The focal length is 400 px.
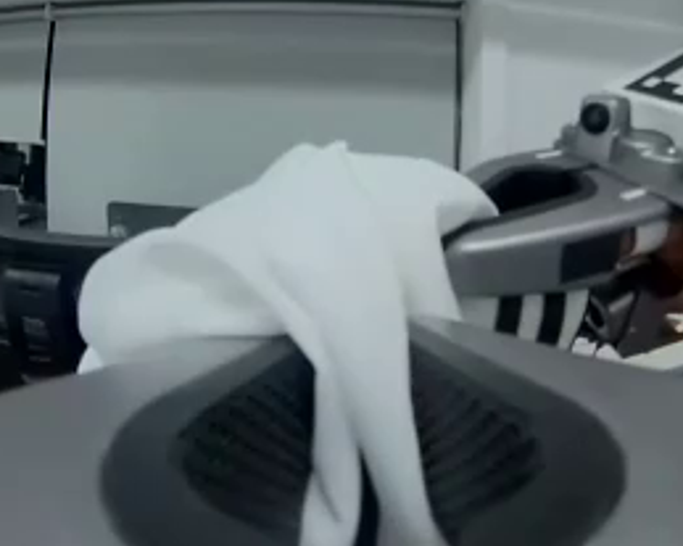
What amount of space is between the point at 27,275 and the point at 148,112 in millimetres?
1349

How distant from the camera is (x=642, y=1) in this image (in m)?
1.070

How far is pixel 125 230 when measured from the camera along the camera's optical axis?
121.6 centimetres

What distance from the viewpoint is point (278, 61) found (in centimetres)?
133.8

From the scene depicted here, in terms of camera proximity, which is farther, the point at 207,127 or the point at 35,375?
the point at 207,127

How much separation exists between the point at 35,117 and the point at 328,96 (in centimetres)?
133.7

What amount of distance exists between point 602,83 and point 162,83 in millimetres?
1715

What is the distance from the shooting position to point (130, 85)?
1370 mm

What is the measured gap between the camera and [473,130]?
1.304 m

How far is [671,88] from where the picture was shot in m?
0.151

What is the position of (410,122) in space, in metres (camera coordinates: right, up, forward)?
(0.266, 0.557, 1.418)

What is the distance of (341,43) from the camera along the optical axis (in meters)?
1.313

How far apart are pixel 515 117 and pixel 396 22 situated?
0.580 m

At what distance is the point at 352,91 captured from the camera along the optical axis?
54.20 inches

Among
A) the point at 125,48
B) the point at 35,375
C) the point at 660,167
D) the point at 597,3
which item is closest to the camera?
the point at 660,167

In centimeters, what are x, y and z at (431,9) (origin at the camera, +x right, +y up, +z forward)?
(35.3, 96.9, 124.5)

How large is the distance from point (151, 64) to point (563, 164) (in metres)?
1.638

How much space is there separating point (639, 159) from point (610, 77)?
148.4cm

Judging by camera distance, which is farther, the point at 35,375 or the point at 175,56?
the point at 175,56

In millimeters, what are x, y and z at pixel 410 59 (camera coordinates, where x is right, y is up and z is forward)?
(268, 789, 1333)

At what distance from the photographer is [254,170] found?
1482 mm

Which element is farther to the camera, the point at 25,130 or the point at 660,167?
the point at 25,130

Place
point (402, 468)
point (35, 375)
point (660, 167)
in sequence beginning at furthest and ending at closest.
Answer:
point (35, 375), point (660, 167), point (402, 468)
